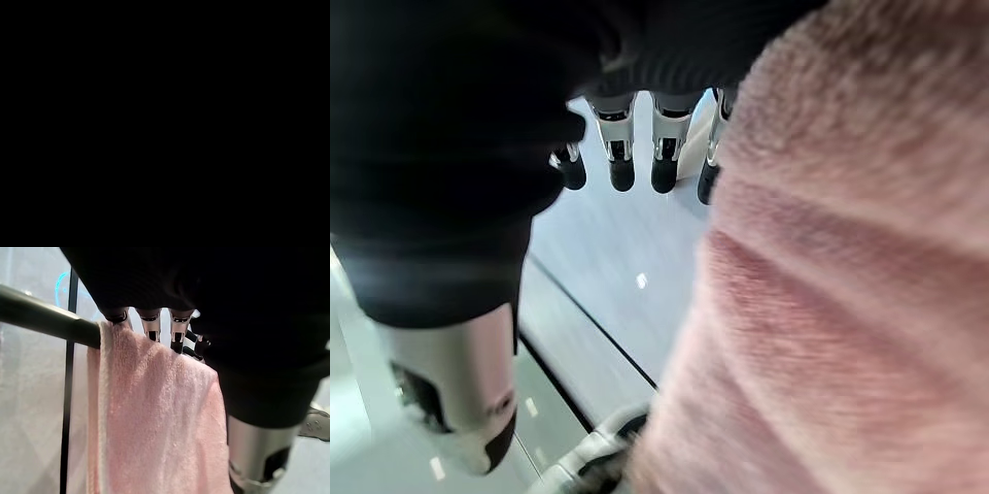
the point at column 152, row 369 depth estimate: 6 in
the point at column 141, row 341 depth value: 5 in
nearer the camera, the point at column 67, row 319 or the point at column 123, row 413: the point at column 67, row 319
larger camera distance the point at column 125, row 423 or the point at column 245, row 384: the point at column 125, row 423
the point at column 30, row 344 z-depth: 5 in
